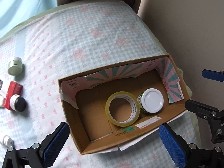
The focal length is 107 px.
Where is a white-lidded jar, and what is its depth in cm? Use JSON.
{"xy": [152, 100], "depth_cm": 28.4}
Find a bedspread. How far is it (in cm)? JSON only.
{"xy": [87, 39], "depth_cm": 36.0}
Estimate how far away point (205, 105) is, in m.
0.102
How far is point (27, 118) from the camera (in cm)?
26.6
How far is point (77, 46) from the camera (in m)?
0.348
